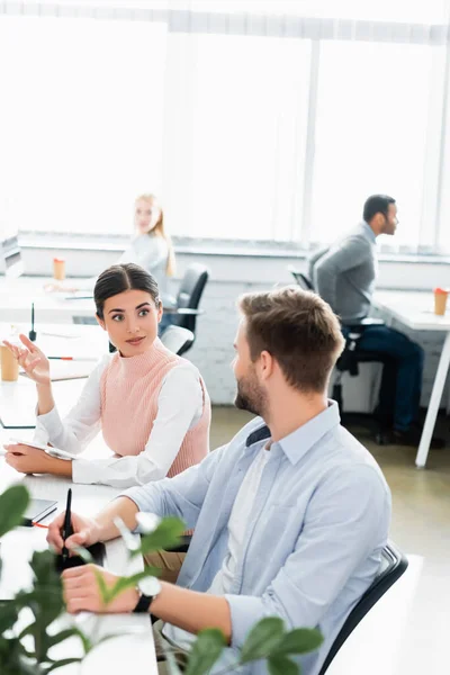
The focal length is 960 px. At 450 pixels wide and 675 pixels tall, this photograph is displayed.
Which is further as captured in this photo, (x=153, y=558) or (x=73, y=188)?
(x=73, y=188)

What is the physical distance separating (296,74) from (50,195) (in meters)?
1.69

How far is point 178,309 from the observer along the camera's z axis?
5.20 meters

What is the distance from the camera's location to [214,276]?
237 inches

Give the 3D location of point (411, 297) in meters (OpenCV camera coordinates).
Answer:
(1.14, -0.24, 5.87)

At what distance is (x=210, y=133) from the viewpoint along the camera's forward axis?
19.6ft

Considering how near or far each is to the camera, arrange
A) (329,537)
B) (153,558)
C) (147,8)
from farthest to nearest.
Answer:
(147,8)
(153,558)
(329,537)

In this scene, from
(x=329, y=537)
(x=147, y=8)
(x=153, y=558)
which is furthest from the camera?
(x=147, y=8)

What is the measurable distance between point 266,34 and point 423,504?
3.10 metres

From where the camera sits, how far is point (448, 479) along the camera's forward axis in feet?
15.7

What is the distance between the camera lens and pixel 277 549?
1.62 m

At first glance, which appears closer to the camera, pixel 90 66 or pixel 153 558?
pixel 153 558

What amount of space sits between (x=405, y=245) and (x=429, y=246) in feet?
0.53

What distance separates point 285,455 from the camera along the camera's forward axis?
171cm

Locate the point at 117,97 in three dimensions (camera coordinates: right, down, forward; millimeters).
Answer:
(-658, -1471, 5875)

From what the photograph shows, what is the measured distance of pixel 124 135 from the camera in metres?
5.90

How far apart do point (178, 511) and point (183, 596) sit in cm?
46

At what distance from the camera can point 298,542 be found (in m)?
1.58

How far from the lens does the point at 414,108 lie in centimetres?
601

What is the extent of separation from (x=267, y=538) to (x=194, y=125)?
4589mm

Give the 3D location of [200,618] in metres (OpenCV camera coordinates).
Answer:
(-0.04, 0.45, 1.54)

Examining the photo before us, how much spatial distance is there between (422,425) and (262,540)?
435 cm

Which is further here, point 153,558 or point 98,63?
point 98,63
